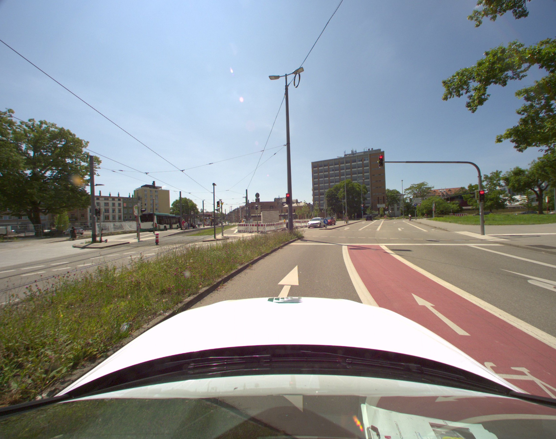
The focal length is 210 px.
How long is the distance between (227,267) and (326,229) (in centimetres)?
2010

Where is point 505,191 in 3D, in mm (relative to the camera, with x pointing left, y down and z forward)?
(-74169, -8670, 68855)

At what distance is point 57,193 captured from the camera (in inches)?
1428

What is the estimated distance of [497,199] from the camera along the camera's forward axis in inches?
2751

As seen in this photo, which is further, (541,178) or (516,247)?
(541,178)

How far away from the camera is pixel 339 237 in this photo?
1566 centimetres

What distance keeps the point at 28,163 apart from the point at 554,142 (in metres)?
65.6

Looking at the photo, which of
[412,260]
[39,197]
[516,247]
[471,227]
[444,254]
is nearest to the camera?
[412,260]

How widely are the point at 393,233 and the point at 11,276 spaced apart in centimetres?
2157

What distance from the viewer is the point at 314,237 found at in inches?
606

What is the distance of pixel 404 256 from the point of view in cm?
796

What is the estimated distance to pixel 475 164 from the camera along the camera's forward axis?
14.8 m

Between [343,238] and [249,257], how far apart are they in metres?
9.43

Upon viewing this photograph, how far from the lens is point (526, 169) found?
3970 cm

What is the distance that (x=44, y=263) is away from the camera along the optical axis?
9.08 meters

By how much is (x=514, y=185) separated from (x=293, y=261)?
56208 millimetres

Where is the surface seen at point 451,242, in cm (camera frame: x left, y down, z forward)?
(-955, 133, 1173)

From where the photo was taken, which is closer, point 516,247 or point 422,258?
point 422,258

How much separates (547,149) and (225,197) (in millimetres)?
22517

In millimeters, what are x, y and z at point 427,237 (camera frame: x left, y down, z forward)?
(-9990, 1305, 14301)

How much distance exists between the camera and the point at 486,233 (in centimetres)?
1506

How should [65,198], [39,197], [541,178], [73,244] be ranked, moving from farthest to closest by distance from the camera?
[65,198], [39,197], [73,244], [541,178]

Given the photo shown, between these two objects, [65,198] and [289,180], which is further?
[65,198]
